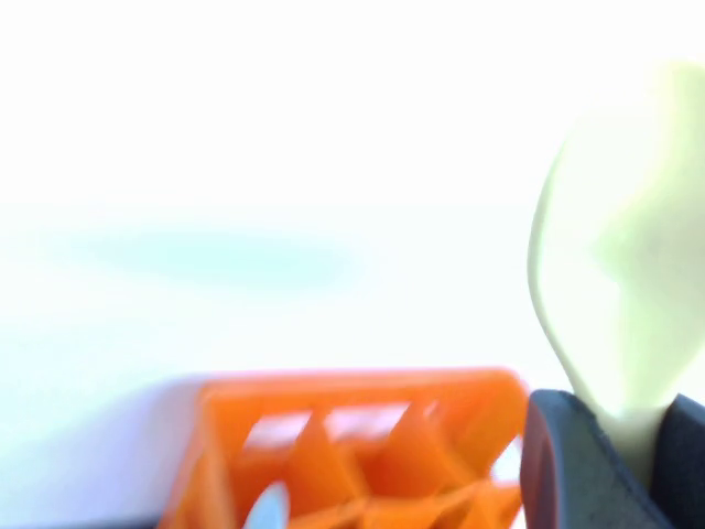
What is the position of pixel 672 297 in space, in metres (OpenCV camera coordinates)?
(0.061, 0.004, 0.126)

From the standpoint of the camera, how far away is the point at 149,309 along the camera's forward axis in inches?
13.22

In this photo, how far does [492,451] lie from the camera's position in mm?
452

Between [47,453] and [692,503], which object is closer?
[692,503]

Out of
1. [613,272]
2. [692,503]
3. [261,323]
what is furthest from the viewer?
[261,323]

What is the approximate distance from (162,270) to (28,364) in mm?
78

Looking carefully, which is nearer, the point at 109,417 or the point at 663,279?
the point at 663,279

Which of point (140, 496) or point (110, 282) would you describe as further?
point (140, 496)

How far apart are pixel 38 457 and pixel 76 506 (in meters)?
0.053

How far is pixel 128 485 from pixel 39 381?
0.103m

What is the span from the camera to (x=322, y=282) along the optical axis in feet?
1.216

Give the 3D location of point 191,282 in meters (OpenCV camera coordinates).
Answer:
(-0.080, 0.004, 0.337)

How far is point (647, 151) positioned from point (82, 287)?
0.265 meters

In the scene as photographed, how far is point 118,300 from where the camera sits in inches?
12.86

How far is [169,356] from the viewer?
0.354 m

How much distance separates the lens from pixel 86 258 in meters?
0.311

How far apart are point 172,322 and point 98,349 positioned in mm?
38

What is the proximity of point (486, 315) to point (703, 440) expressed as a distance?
343 mm

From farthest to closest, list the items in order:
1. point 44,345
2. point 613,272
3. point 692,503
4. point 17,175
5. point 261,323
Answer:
1. point 261,323
2. point 44,345
3. point 17,175
4. point 613,272
5. point 692,503

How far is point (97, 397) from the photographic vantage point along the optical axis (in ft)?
1.145

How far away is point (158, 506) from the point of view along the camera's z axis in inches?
16.61

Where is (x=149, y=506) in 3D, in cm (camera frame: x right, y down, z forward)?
(-12.4, 14.5, 41.9)

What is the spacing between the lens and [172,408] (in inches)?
14.69
